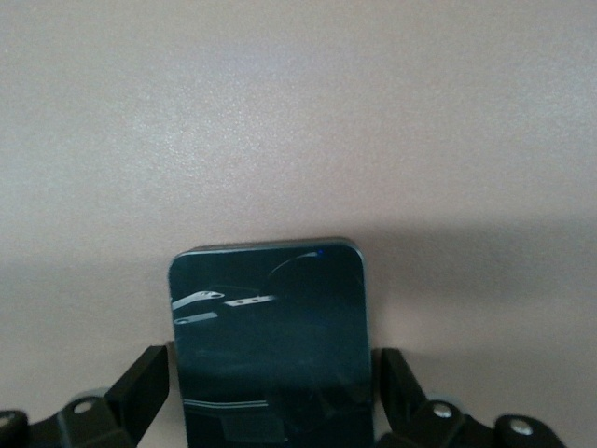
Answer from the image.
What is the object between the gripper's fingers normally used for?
It looks like a smartphone, which is normally used for calls, messages and apps.
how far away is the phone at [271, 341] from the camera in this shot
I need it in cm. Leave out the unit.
13.4
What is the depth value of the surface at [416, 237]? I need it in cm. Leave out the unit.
13.9
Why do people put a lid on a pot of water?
A lid traps heat and steam, so the water boils faster.
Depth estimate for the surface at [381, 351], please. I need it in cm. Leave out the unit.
14.3
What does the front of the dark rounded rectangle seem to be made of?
Shiny glass
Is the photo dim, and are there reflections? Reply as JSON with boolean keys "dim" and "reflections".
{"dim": true, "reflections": true}
